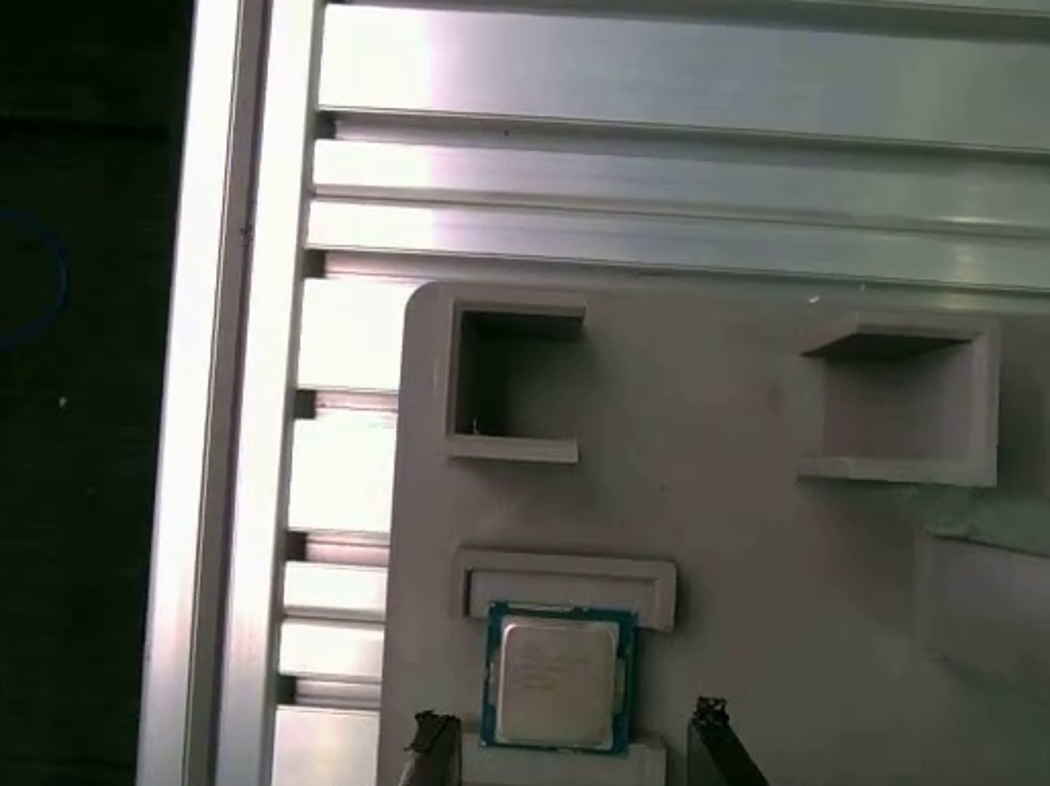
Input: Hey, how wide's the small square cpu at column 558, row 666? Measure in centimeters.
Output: 3.8 centimeters.
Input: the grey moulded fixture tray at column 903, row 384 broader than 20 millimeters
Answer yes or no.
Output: Yes.
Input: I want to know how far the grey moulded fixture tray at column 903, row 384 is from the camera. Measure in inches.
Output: 8.3 inches.
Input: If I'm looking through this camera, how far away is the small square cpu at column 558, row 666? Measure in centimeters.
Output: 20.3 centimeters.
